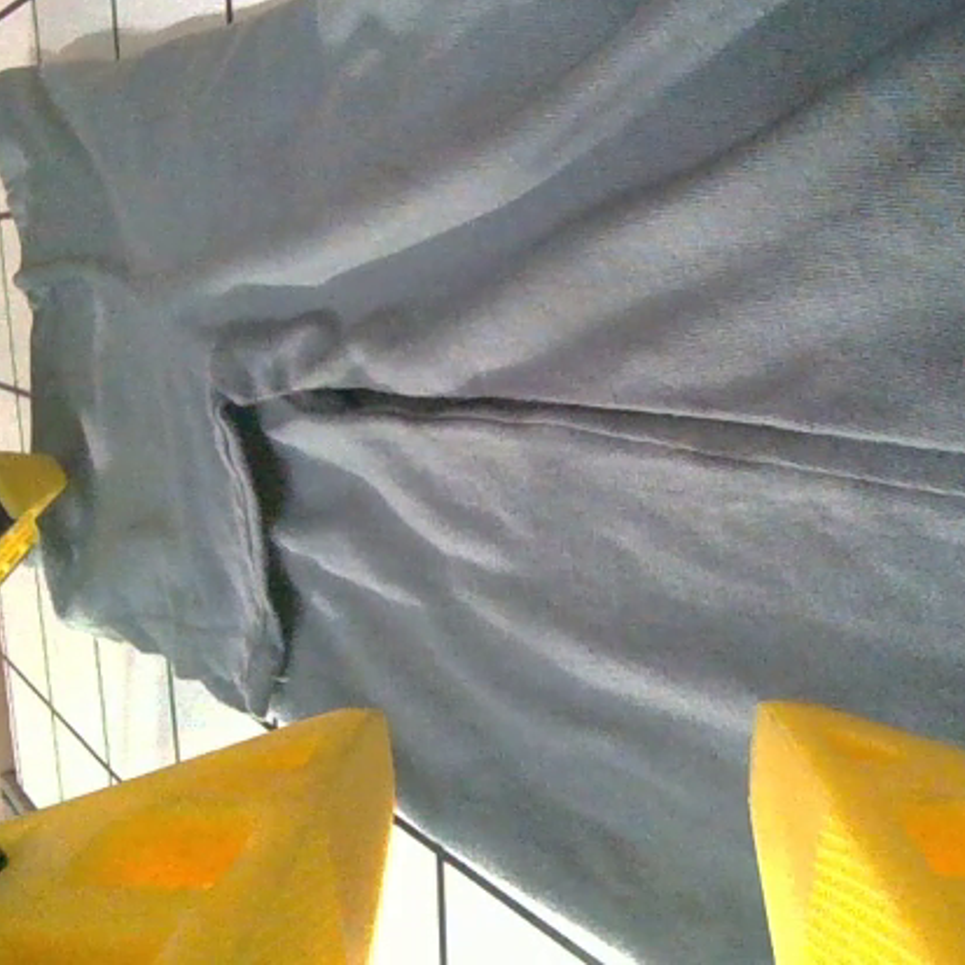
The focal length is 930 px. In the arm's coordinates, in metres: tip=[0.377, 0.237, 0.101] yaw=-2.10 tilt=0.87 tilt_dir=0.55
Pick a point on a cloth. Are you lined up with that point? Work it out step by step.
Cloth: pixel (739, 311)
Spot straight below the gripper: (941, 582)
Offset right in the image ≈ -0.036 m
Offset up in the image ≈ 0.045 m
Image right, in the arm's axes = (cos(yaw), sin(yaw)) = (cos(-2.10), sin(-2.10)) = (-0.505, -0.863)
Image up, in the arm's axes = (-sin(yaw), cos(yaw)) = (0.863, -0.505)
Move = offset right * image right + offset up * image up = -0.036 * (-0.505, -0.863) + 0.045 * (0.863, -0.505) = (0.057, 0.008) m
New position = tip + move = (0.377, 0.237) + (0.057, 0.008) = (0.434, 0.245) m
Distance to move = sqrt(0.057^2 + 0.008^2) = 0.058 m
Lined up (within 0.02 m)? 0.058 >= 0.02, so no
